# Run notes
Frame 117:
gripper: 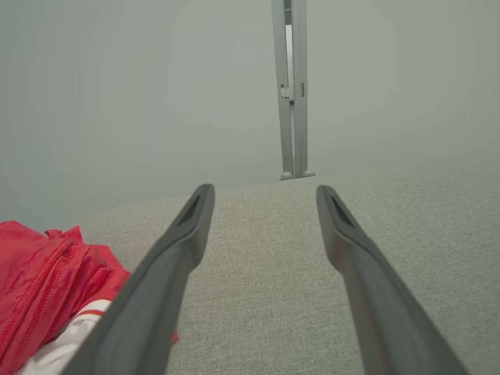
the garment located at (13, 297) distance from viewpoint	18.9 centimetres
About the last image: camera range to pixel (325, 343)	21.3 centimetres
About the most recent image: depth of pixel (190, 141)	73.9 centimetres
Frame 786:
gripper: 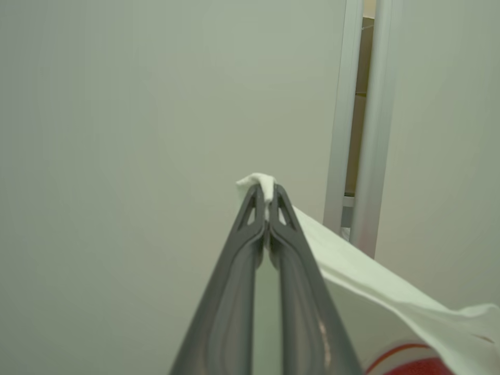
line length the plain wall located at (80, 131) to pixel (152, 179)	12.1 centimetres
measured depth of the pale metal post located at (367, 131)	38.1 centimetres
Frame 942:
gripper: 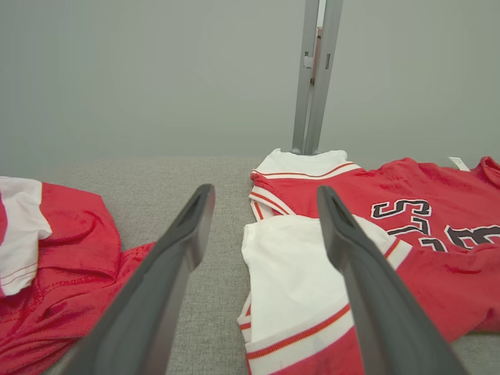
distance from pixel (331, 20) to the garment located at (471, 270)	59.5 centimetres
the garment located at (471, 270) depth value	21.0 centimetres
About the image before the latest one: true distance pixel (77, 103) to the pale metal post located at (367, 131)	42.3 centimetres
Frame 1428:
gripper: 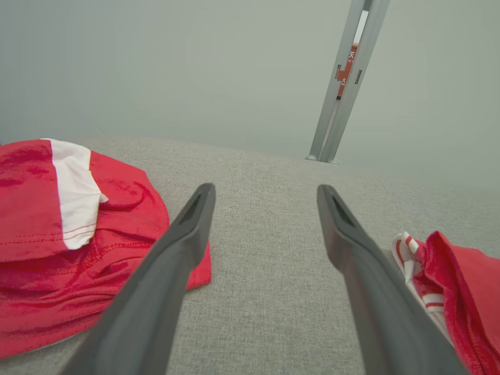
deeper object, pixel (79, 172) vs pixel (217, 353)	pixel (79, 172)
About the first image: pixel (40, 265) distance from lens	21.1 centimetres
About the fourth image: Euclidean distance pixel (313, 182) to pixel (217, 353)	26.5 centimetres
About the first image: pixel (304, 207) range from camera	38.6 centimetres
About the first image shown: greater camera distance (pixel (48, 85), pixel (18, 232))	pixel (48, 85)
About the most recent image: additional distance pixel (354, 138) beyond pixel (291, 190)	39.1 centimetres
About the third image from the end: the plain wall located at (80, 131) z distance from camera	35.8 centimetres
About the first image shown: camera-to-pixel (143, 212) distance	44.8 centimetres
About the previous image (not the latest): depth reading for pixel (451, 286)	19.6 centimetres
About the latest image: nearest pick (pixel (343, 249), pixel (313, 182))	pixel (343, 249)
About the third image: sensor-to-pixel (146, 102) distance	67.8 centimetres
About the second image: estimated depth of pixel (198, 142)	36.8 centimetres
